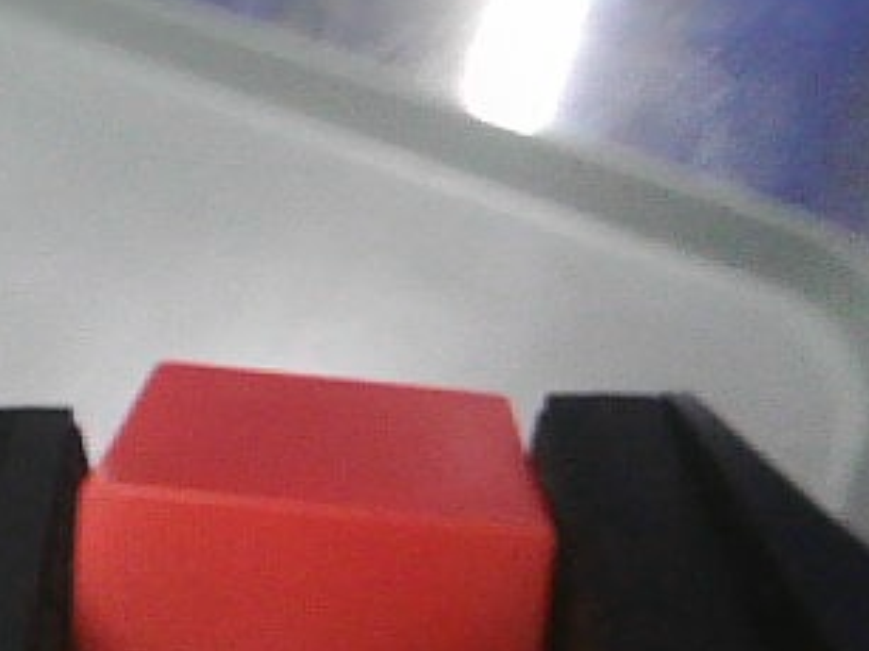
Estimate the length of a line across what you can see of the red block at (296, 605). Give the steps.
True span ≈ 3.3 cm
Edge pixels: (77, 603), (547, 609)
Apparent span = √((547 − 77)² + (609 − 603)²) = 470 px
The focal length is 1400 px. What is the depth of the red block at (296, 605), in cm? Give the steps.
Depth = focal length × true span ÷ apparent span = 1400 × 3.3 ÷ 470 = 9.8 cm
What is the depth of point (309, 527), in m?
0.098
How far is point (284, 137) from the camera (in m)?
0.297
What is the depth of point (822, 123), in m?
0.285
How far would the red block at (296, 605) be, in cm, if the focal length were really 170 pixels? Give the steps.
Depth = focal length × true span ÷ apparent span = 170 × 3.3 ÷ 470 = 1.2 cm
